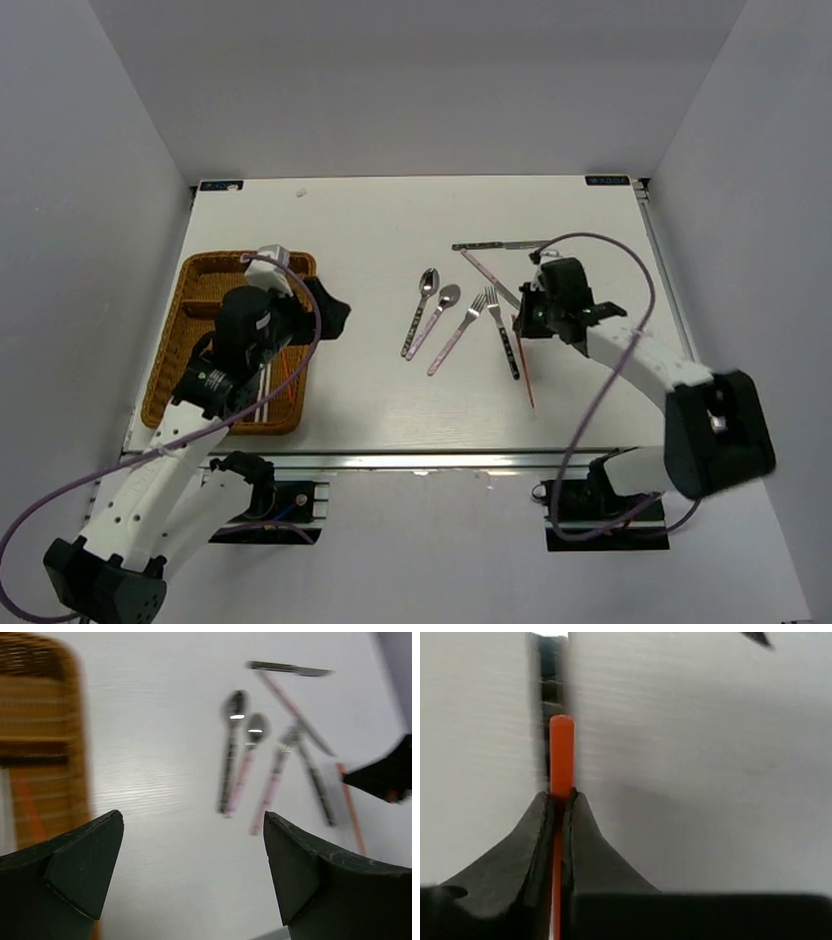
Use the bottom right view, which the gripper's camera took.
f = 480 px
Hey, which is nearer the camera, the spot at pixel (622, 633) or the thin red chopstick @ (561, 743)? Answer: thin red chopstick @ (561, 743)
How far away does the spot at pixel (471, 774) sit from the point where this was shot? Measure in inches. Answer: 8.3
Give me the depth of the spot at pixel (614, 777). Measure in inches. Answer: 7.9
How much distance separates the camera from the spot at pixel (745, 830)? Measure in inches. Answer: 7.9
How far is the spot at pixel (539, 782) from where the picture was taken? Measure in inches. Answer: 8.2
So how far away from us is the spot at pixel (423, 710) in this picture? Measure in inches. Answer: 8.0
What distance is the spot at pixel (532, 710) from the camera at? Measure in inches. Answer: 7.8
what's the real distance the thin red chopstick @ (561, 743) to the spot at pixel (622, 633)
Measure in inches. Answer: 2.9
